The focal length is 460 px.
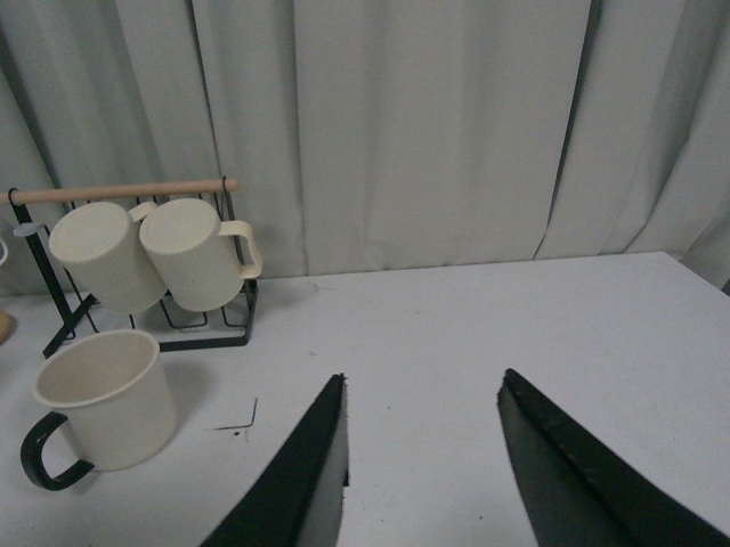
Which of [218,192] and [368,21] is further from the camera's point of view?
[218,192]

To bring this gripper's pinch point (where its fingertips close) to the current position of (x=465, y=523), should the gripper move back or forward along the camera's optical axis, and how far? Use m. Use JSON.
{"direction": "forward", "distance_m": 0.236}

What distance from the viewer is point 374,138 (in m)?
0.523

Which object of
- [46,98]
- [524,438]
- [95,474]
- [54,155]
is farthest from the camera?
[54,155]

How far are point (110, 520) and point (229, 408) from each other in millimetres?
130

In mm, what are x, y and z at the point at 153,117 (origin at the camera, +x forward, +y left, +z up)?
(486, 229, 174)

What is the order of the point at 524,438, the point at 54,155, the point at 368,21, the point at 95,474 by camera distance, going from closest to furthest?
the point at 524,438 → the point at 95,474 → the point at 368,21 → the point at 54,155

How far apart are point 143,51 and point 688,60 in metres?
0.594

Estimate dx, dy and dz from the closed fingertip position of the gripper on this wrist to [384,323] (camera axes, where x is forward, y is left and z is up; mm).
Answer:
(454, -16, -31)

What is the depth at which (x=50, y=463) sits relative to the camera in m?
0.387

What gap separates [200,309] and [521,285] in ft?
1.360

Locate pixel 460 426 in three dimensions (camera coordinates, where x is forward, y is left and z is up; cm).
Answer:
(41.5, -8.7, -13.6)

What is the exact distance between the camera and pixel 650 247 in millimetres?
677

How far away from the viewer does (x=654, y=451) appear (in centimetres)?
38.6

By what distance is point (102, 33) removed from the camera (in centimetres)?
44.9

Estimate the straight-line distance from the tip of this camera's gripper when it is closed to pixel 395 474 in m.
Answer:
0.307

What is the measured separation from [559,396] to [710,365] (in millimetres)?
178

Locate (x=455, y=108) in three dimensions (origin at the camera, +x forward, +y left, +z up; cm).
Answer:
(51.5, -10.2, 19.4)

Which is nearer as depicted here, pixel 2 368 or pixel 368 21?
pixel 368 21

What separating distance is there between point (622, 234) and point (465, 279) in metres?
0.244

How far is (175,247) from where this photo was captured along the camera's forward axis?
1.387 feet

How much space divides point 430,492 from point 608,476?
32.6 centimetres

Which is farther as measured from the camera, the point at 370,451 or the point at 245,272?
the point at 245,272

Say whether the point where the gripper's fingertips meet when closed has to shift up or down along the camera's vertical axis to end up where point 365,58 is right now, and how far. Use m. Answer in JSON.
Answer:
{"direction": "up", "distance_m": 0.252}

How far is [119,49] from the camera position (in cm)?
45.8

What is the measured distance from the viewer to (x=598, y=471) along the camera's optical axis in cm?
6.6

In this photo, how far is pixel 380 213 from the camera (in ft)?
1.935
